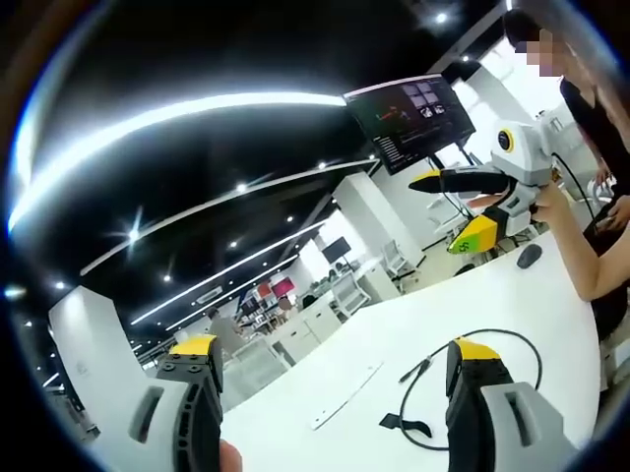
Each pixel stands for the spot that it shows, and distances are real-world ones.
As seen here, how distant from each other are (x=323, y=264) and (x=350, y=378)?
17.478 ft

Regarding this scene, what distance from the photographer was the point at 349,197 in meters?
5.044

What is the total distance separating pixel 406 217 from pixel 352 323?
4.835 m

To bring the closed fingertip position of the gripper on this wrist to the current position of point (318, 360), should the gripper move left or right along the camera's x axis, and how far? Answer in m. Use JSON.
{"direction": "left", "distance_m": 0.056}

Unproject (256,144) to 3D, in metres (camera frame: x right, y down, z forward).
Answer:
(-1.010, -1.354, 2.480)

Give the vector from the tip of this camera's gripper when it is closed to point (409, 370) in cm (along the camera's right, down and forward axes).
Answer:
(20.5, 27.3, 30.8)

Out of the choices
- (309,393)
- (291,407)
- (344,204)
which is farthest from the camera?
(344,204)

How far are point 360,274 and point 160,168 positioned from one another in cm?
328.3

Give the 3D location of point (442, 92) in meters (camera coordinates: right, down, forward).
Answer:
(0.571, -0.770, 0.741)

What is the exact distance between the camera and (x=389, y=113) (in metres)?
0.719

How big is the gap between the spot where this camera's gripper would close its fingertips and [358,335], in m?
0.877

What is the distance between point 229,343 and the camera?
9.231 feet

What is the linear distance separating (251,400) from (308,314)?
187.0cm

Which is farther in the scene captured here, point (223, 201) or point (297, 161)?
point (297, 161)

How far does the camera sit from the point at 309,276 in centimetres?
582.0

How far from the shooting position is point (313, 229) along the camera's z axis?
6.041m

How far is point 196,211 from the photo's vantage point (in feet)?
8.505

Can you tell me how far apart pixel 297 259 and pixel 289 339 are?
12.386ft

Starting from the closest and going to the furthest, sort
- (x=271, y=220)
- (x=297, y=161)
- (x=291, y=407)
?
1. (x=291, y=407)
2. (x=297, y=161)
3. (x=271, y=220)

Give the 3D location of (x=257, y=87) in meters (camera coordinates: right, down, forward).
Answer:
(-0.750, -1.601, 1.589)

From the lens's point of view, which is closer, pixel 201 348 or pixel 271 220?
pixel 201 348

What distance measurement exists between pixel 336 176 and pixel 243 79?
3.602m

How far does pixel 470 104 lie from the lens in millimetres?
3160

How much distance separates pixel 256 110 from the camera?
79.02 inches

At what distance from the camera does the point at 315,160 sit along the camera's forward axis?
3702 millimetres

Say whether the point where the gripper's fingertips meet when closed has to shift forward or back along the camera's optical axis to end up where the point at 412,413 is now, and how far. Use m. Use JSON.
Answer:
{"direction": "forward", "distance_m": 0.157}

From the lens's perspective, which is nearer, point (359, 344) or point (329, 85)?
point (359, 344)
